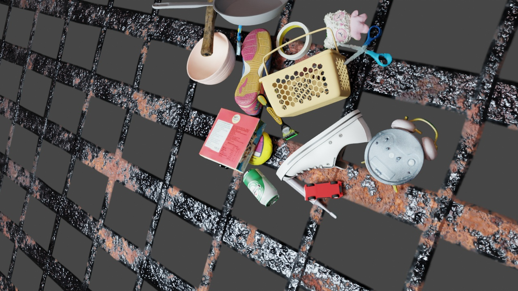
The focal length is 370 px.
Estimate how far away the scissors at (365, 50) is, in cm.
82.7
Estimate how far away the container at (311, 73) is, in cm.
86.6
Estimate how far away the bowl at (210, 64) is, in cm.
103.3
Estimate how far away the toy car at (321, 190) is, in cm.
87.6
